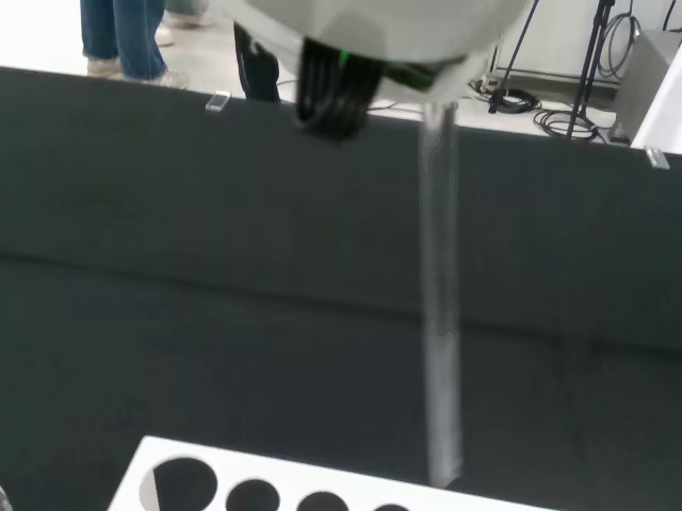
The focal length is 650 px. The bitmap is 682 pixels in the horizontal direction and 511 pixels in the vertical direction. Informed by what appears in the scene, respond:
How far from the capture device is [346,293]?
0.504 meters

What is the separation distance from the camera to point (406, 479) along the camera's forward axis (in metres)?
0.378

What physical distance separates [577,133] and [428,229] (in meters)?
2.083

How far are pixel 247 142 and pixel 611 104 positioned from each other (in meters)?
2.348

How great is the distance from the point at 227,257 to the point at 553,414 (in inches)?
10.71

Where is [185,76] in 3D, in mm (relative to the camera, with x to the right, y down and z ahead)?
(-608, -698, 2522)

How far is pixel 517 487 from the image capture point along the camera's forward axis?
38.0 cm

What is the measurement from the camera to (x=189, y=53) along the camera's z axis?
2812 millimetres

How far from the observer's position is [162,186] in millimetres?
603

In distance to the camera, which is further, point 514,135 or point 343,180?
point 514,135

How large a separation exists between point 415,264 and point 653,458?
22.3cm

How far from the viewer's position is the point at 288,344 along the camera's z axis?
45.6 centimetres

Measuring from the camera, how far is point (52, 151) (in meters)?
0.635

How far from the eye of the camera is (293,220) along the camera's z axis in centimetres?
57.6

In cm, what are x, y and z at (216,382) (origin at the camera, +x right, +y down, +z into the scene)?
(-8.2, 8.2, 42.3)

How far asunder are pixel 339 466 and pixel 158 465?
5.27 inches

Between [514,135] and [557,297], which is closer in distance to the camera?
[557,297]

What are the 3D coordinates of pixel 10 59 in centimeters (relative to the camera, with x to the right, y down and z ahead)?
(-129.2, -76.7, 254.2)

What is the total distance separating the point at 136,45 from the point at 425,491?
2.293 meters

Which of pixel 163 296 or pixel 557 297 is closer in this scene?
pixel 163 296

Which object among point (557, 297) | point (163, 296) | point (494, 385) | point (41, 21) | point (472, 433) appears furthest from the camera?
point (41, 21)

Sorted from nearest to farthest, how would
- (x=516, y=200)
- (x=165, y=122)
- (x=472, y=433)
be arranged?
1. (x=472, y=433)
2. (x=516, y=200)
3. (x=165, y=122)

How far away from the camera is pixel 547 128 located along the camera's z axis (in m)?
2.521
